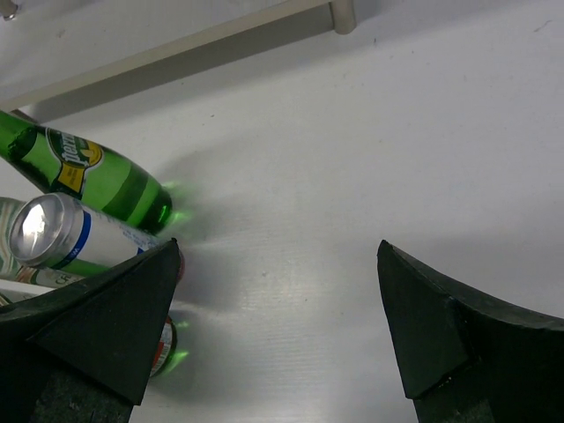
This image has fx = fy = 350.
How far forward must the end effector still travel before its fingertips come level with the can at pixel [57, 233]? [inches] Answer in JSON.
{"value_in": 1.8}
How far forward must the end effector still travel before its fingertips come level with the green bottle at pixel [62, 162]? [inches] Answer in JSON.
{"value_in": 4.2}
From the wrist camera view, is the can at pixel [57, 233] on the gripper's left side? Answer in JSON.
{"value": true}
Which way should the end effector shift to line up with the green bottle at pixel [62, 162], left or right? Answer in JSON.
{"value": "left"}
